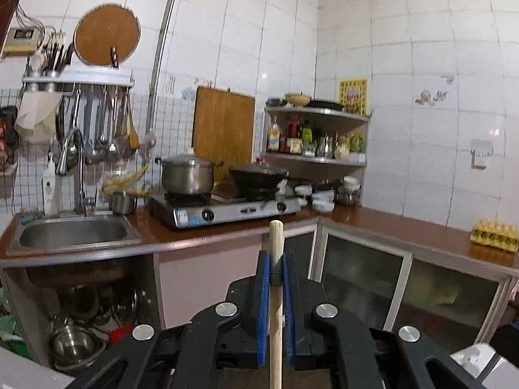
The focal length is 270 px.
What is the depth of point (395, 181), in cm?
170.3
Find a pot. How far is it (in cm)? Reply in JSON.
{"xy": [188, 174], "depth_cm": 109.8}
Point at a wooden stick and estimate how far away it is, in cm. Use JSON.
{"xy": [276, 227], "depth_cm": 12.9}
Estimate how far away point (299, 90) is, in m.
2.031
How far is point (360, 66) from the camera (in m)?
1.818
